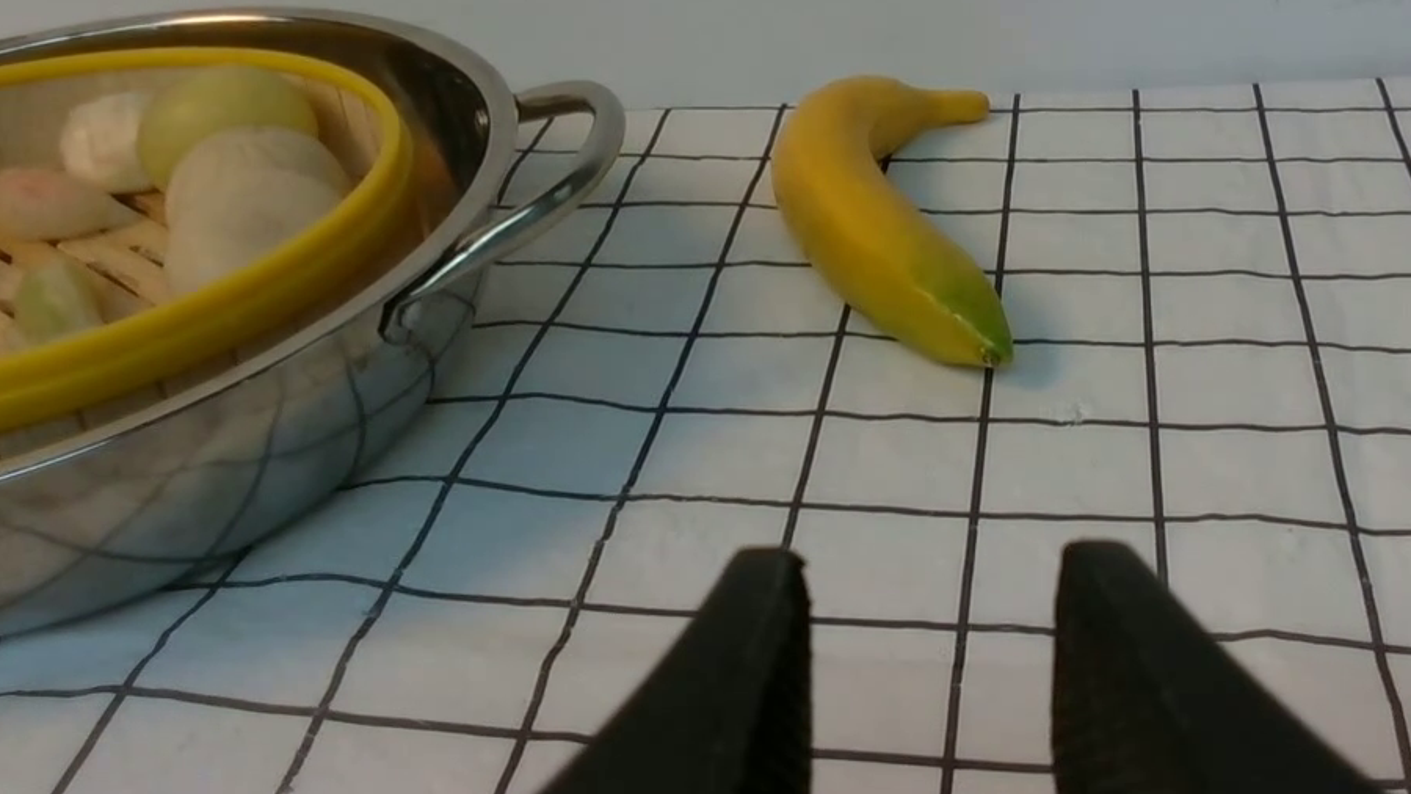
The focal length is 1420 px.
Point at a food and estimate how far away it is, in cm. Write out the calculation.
Pixel: (218, 99)
Edges: (136, 144), (300, 87)
Apparent size = √((300 − 136)² + (144 − 87)²) = 174 px
Real size ≈ 5.6 cm
Distance = focal length × real size / apparent size = 1420 × 5.6 / 174 = 45.7 cm
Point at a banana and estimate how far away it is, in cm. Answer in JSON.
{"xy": [908, 280], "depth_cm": 40.1}
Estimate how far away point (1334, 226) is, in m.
0.457
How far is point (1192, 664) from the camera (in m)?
0.093
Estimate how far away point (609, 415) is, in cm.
39.8
